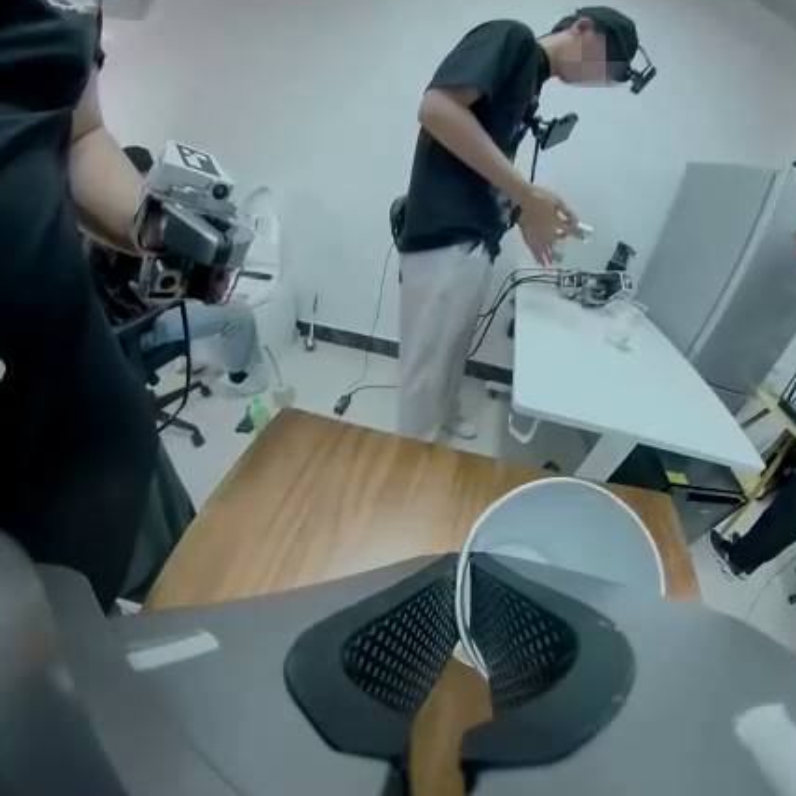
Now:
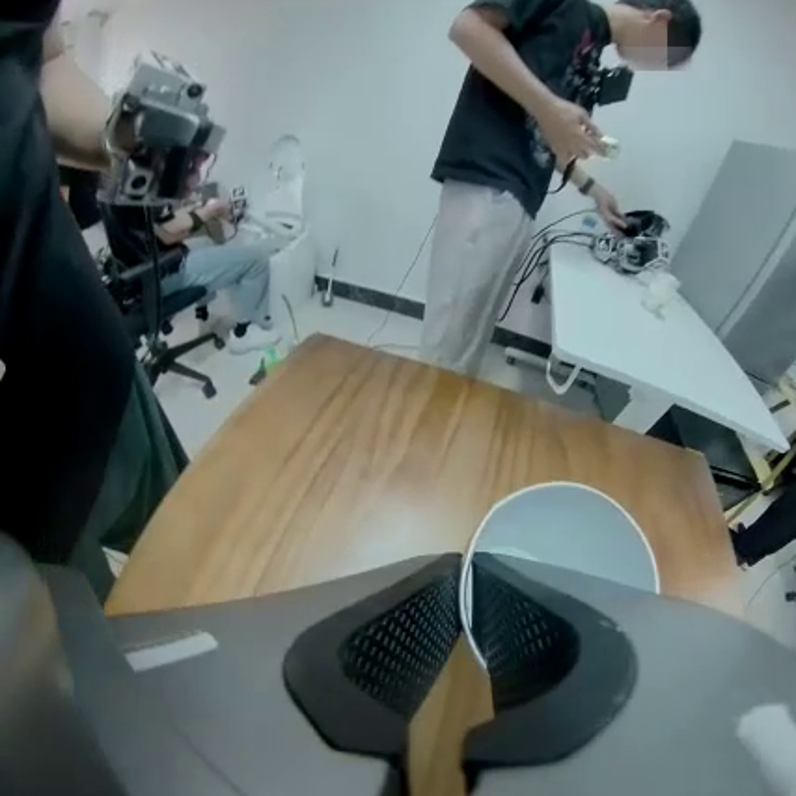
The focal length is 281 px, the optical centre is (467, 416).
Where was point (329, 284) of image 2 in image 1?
[310, 328]
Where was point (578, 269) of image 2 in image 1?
[543, 310]
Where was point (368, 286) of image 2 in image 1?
[348, 328]
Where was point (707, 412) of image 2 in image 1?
[673, 447]
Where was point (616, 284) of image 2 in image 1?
[580, 321]
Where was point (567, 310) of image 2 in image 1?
[527, 361]
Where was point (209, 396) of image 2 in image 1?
[198, 444]
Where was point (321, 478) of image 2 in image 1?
[294, 551]
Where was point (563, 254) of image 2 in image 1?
[529, 295]
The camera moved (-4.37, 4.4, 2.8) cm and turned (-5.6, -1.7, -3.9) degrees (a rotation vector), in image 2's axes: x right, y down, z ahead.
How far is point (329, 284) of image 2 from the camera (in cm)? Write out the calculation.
In image 1: (310, 328)
Lens distortion: too large to triangulate
Depth by eye ≈ 164.1 cm
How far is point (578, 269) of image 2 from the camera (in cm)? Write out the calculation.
In image 1: (543, 310)
Lens distortion: too large to triangulate
Depth by eye ≈ 70.2 cm
